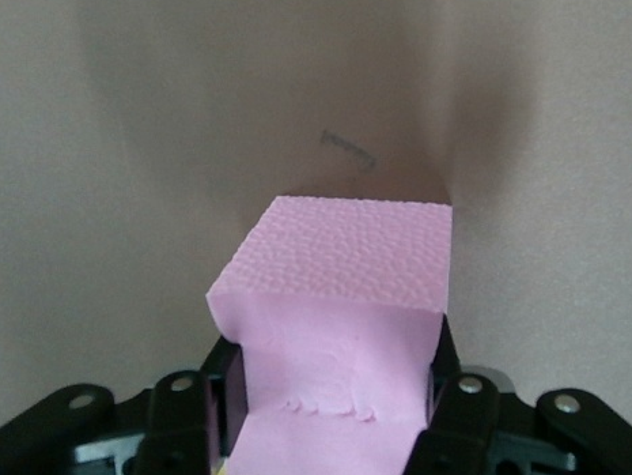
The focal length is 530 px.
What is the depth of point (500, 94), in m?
0.161
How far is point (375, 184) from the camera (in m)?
0.177
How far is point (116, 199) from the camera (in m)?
0.196
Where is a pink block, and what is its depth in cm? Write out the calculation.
Position in the image: (330, 297)
Edges: (225, 336), (436, 346)
Size in pixels = √((436 − 225)² + (346 − 336)²) = 211 px
True size ≈ 5.3 cm
Depth = focal length × true size ÷ size in pixels = 530 × 5.3 ÷ 211 = 13.3 cm
